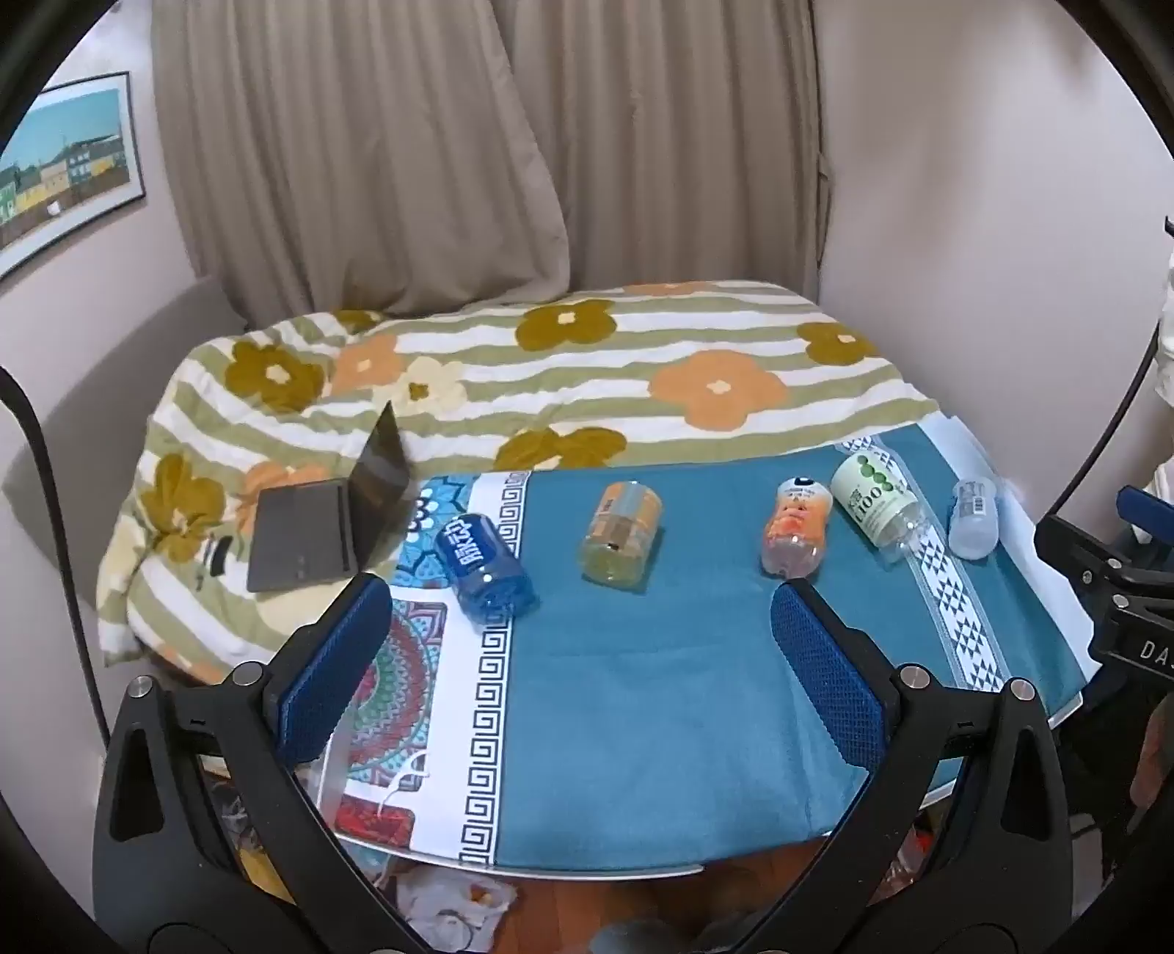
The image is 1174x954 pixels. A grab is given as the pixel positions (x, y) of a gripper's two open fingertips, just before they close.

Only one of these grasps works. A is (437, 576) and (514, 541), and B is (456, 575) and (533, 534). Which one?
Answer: A

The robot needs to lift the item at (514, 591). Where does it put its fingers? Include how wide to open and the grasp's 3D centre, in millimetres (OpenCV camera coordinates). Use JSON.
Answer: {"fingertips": [[440, 589], [521, 549]], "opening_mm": 81, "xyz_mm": [-90, 105, 381]}

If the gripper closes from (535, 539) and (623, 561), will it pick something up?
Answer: No

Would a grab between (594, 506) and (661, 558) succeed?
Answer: Yes

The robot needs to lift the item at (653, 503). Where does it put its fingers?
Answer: [[585, 528], [665, 546]]

